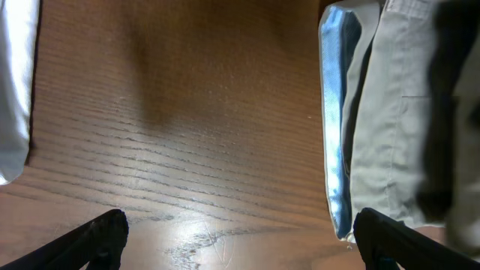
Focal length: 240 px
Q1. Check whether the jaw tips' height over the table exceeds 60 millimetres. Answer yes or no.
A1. Yes.

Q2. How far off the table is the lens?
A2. 178 millimetres.

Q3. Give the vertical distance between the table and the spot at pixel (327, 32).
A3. 0 millimetres.

